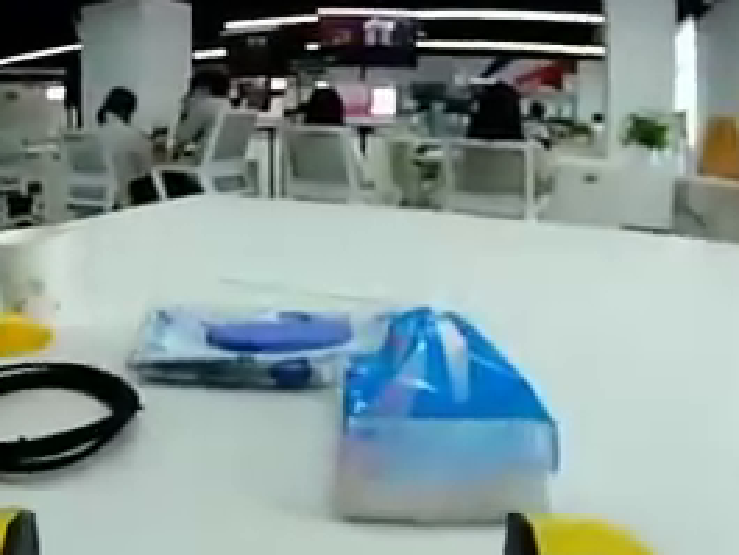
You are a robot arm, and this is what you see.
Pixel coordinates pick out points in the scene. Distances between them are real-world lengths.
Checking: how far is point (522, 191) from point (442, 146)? 47.3 centimetres
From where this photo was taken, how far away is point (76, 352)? 42.5 centimetres
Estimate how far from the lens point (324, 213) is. 116.2 centimetres
